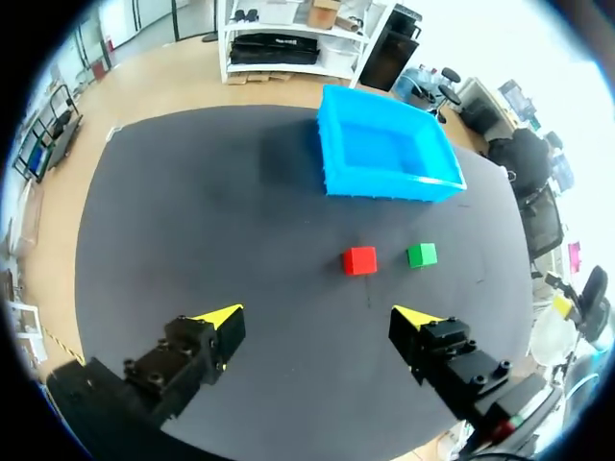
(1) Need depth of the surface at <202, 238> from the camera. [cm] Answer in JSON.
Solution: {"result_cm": 22.0}
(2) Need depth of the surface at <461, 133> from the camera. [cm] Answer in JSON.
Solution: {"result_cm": 174.0}
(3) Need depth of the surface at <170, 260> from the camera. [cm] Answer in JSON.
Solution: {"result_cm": 20.1}
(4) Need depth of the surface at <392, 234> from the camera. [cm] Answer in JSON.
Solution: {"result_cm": 27.8}
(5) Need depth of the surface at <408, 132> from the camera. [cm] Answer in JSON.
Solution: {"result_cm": 33.9}
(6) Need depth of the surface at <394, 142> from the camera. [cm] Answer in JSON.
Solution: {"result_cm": 33.1}
